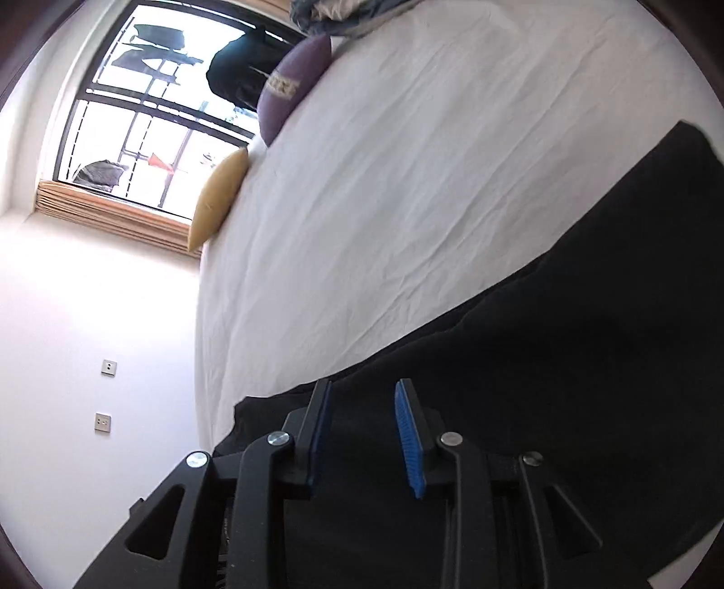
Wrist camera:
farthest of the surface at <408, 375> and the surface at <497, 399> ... The surface at <408, 375>
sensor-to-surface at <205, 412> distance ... 479 mm
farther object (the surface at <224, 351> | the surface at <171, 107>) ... The surface at <171, 107>
